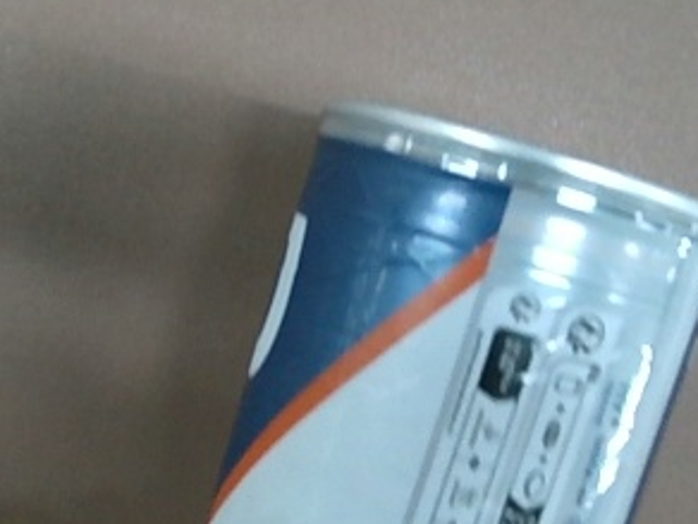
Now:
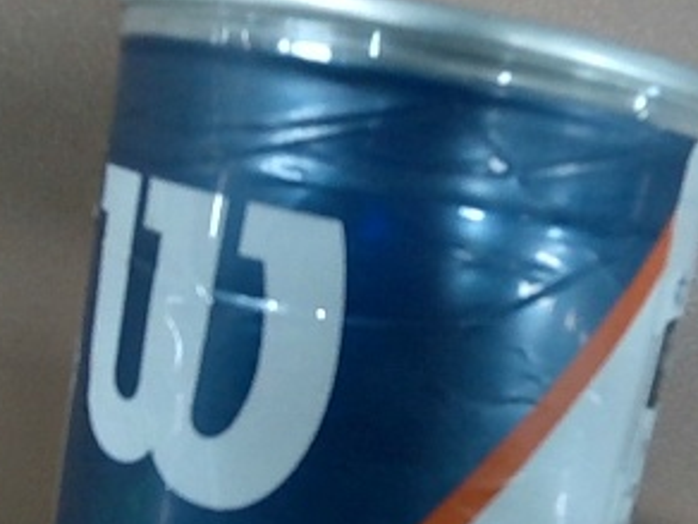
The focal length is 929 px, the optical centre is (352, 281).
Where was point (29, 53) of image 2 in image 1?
[77, 204]
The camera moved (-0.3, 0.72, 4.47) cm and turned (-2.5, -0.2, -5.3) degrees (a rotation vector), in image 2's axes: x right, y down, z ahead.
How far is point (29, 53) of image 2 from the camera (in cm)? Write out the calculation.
In image 1: (77, 204)
Lens distortion: small
Without the rotation = (77, 204) rotated by (2.5, 0.2, 5.3) degrees = (89, 138)
Parallax in y = 138 - 53 = 85 px
Pixels from centre = 138 - 281 = -143 px
Depth = (focal length * move down - pixels from centre * move ahead) / parallax = (929 * 0.72 - (-143) * 4.47) / 85 = (668.88 - (-639.21)) / 85 = 1308.09 / 85 = 15.4 cm
